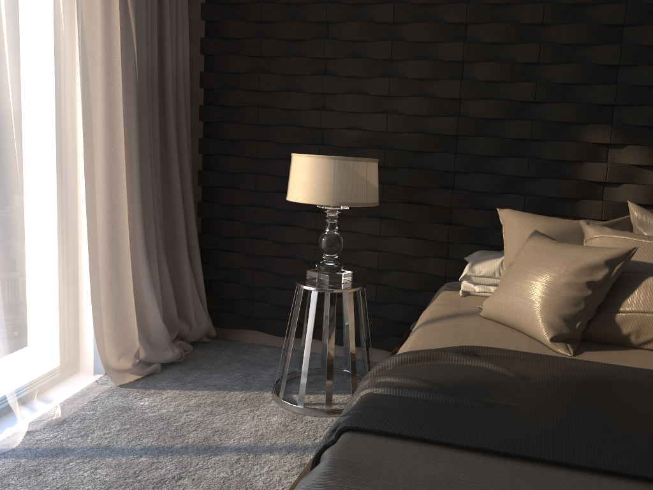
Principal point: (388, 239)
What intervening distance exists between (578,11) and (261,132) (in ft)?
6.25

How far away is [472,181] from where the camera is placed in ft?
10.2

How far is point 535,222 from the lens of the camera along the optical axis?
8.29 ft

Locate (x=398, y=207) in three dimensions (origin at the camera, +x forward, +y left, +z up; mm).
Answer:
(3242, -62, 183)

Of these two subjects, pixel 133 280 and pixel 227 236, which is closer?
pixel 133 280

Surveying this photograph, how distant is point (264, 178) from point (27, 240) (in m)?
1.38

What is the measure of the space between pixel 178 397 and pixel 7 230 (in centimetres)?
111

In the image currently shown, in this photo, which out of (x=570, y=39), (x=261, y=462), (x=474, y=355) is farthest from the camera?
(x=570, y=39)

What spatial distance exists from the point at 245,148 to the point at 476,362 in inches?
88.4

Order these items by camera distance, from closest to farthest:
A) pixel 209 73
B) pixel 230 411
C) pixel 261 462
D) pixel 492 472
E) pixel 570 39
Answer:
pixel 492 472 → pixel 261 462 → pixel 230 411 → pixel 570 39 → pixel 209 73

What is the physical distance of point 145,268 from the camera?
2.92 m

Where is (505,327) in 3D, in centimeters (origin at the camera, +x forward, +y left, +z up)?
(220, -46, -35)

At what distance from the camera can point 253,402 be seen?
9.14ft

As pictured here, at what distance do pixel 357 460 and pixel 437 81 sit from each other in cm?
232

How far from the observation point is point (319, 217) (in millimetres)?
3346

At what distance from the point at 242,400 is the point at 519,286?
1542 mm

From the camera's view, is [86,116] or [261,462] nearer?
[261,462]

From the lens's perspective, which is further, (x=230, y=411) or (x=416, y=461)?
(x=230, y=411)

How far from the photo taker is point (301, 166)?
2631 mm

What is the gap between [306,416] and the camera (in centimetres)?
268

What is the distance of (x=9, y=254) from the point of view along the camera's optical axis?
2.19m

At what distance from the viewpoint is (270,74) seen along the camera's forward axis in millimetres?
3322

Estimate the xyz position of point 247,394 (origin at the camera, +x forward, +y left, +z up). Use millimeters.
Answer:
(2877, 725, -796)
